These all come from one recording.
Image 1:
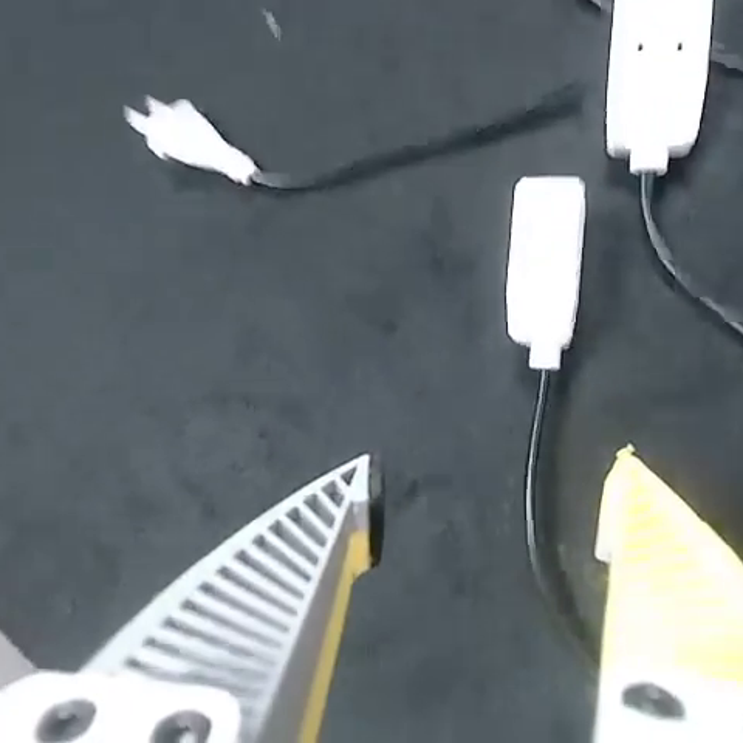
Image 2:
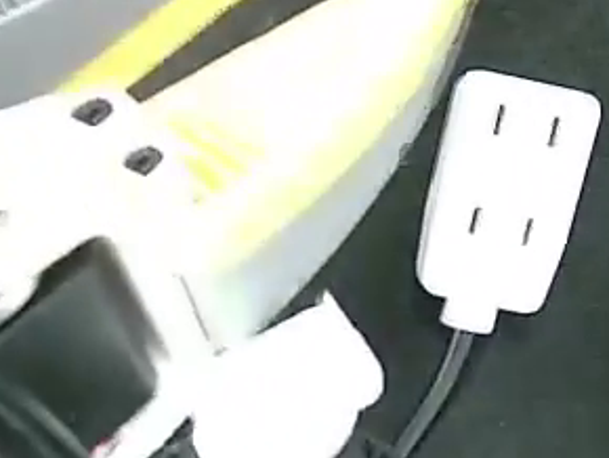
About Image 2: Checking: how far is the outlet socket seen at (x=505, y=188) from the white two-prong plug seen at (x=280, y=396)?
4.0 in
